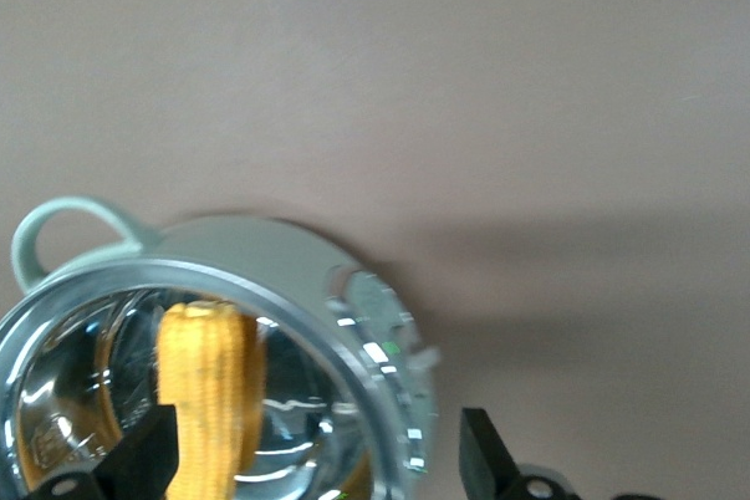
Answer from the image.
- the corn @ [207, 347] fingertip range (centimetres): 12.6
